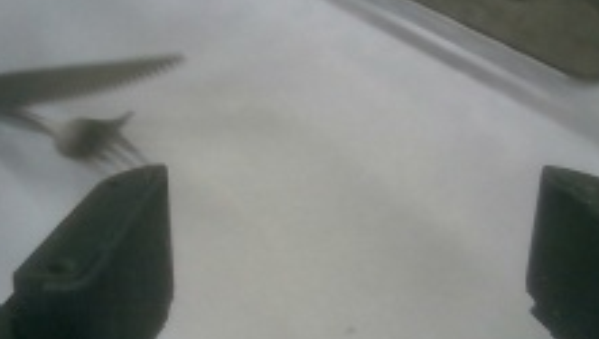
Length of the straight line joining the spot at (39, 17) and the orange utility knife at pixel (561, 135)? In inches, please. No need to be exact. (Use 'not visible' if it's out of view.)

not visible

If I'm looking through this camera, how far away is the spot at (432, 199)? In inches, please. No need to be exact.

9 inches

What is the distance between the camera and the knife at pixel (77, 82)? In inches, please. No need to be exact. (Use 'not visible' if it's out of view.)

11 inches

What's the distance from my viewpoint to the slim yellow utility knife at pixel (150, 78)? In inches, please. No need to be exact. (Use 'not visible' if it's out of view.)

not visible

